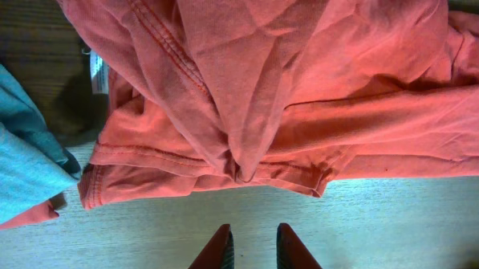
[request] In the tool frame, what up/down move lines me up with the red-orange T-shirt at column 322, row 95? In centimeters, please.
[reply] Up 2.0 cm.
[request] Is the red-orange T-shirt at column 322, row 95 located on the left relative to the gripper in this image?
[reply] No.
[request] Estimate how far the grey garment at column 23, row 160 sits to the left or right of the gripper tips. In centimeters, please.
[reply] Left 12.9 cm.
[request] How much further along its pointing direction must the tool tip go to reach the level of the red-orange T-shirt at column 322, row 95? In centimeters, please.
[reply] Approximately 11.8 cm.
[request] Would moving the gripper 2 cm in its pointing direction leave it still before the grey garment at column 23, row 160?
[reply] Yes.
